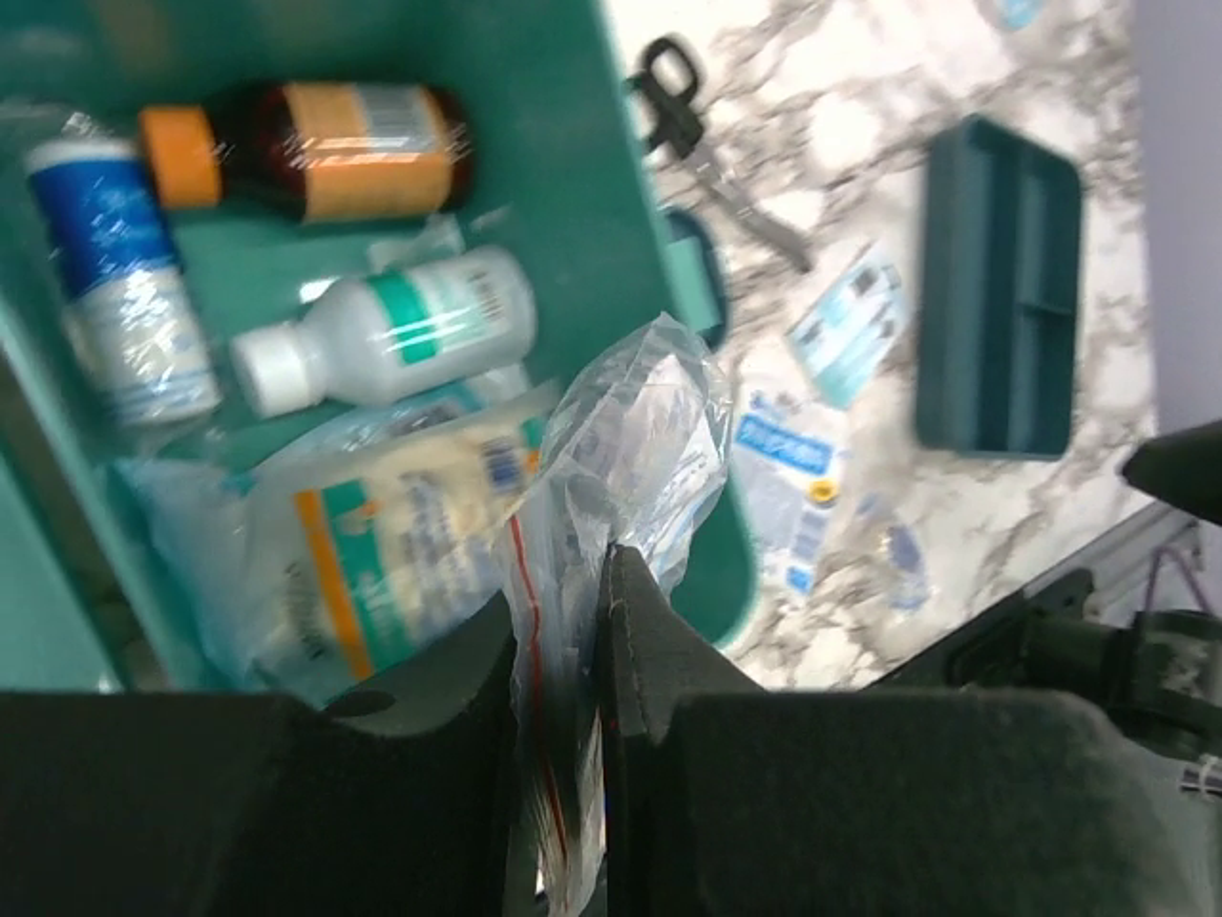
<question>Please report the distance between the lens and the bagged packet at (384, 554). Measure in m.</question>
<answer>0.247 meters</answer>
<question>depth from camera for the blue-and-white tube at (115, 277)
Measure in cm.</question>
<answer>21.9 centimeters</answer>
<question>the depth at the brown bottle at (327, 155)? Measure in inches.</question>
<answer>9.2 inches</answer>
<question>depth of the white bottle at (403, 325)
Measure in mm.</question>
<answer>250 millimeters</answer>
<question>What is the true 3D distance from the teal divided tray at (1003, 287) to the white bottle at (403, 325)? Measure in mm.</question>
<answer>428 millimeters</answer>
